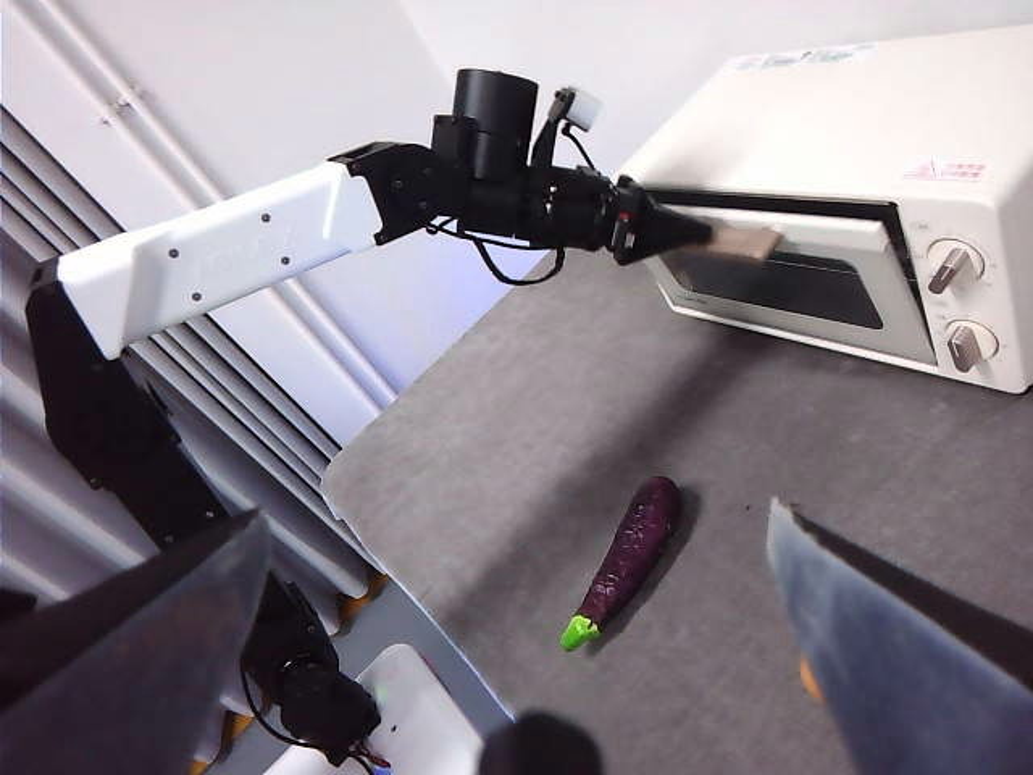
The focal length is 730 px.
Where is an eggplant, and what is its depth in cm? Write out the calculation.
Pixel: (648, 525)
Endpoints: (588, 639), (670, 480)
Apparent size = √((670 - 588)² + (639 - 480)²) = 179 px
True size ≈ 15.0 cm
Distance = focal length × true size / apparent size = 730 × 15.0 / 179 = 61.2 cm
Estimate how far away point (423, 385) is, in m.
1.010
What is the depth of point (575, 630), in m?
0.581
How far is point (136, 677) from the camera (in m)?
0.090
